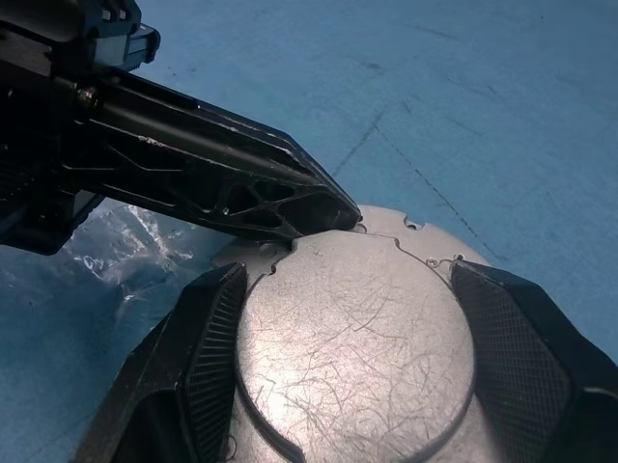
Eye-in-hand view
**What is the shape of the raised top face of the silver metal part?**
Circular

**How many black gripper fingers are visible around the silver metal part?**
Three black gripper fingers are visible.

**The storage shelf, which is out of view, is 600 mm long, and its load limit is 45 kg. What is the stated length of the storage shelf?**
The storage shelf is stated to be 600 mm long.

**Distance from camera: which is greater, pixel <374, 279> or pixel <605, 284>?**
pixel <605, 284>

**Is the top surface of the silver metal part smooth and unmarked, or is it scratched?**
It is scratched.

